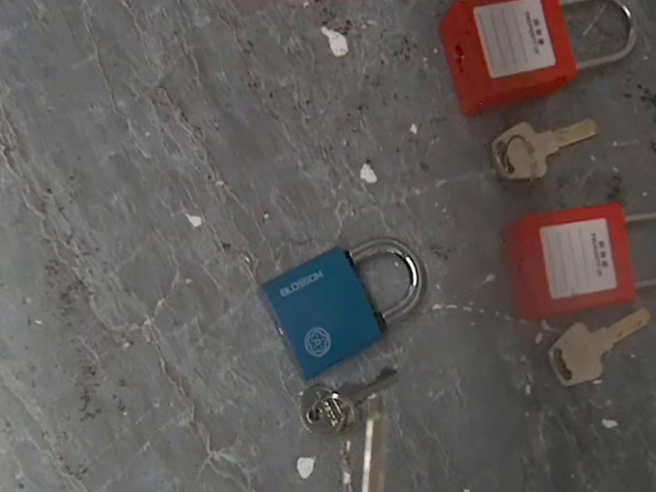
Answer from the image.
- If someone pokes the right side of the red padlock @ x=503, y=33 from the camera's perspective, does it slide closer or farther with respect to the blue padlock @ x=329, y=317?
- closer
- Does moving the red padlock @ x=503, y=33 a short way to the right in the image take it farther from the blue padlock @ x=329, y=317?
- yes
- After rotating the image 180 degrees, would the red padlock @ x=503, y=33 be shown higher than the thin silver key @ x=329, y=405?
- no
